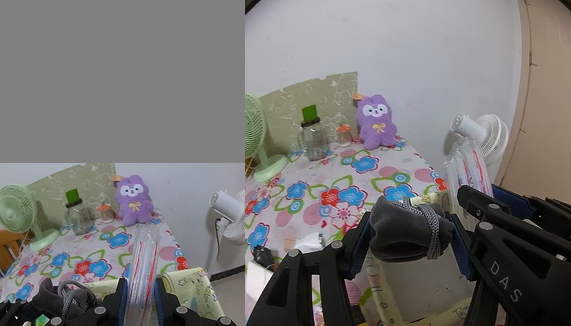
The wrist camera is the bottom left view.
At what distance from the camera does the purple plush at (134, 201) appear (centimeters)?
Close to 52.9 centimeters.
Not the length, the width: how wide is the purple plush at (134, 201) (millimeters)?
Around 132 millimeters, I'd say.
